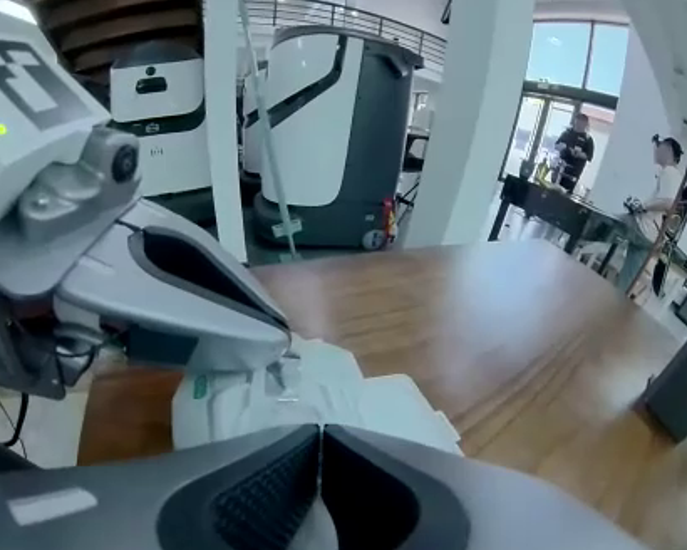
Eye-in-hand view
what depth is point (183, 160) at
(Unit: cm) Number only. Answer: 119.8
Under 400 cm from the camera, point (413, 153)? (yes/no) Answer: yes
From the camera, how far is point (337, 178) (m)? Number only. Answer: 1.149
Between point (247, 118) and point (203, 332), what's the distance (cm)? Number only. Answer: 202.0
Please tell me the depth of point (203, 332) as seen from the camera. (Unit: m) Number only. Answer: 0.086
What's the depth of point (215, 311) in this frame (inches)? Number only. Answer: 3.7
